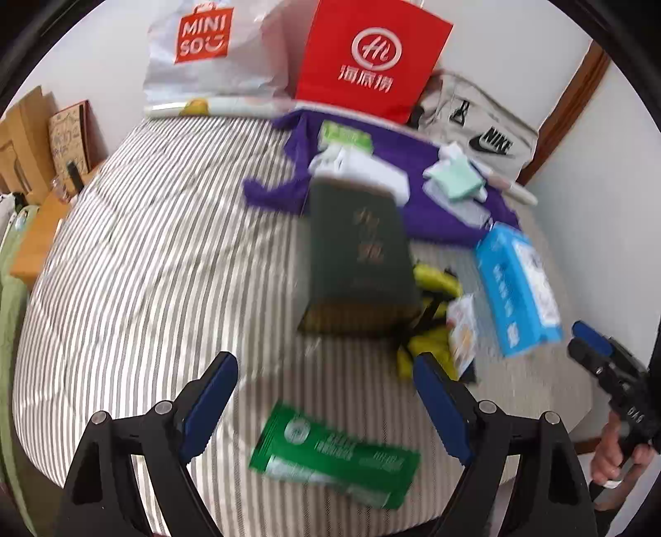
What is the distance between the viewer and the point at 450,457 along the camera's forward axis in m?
0.171

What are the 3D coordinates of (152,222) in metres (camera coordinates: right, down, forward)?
(-0.175, -0.065, 0.206)

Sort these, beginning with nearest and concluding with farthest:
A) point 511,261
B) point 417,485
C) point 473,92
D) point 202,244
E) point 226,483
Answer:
point 226,483 → point 417,485 → point 202,244 → point 511,261 → point 473,92

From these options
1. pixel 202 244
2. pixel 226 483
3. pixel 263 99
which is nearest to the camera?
pixel 226 483

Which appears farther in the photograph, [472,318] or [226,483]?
[472,318]

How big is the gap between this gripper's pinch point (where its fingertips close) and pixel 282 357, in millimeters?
63

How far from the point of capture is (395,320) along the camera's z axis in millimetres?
173

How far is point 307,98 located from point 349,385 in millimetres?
460

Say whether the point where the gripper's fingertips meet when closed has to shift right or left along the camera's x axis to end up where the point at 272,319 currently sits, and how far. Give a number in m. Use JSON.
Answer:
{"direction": "left", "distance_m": 0.042}

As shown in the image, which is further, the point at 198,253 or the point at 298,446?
the point at 198,253

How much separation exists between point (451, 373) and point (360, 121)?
365mm

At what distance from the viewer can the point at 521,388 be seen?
0.225 meters

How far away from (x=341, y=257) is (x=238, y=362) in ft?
0.344

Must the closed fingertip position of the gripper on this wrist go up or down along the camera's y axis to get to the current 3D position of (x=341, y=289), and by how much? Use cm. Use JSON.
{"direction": "up", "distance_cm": 3.3}

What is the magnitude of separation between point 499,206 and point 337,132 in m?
0.284

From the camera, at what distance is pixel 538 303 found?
0.691 feet

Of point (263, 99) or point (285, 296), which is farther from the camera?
point (263, 99)

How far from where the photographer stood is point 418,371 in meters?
0.104

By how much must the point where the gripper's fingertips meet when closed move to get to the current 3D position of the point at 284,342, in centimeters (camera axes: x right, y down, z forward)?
(-3.2, 0.7, 5.7)

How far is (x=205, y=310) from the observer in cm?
18.3

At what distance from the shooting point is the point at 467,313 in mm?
218

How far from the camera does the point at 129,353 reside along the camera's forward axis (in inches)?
5.81

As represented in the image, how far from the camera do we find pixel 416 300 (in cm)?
16.0

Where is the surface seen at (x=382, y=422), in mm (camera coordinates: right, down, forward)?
(44, 106, 176)

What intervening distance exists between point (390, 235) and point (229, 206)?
0.532 feet

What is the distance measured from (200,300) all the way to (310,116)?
0.968 feet

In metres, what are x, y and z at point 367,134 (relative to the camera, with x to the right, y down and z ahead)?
(0.065, -0.239, 0.342)
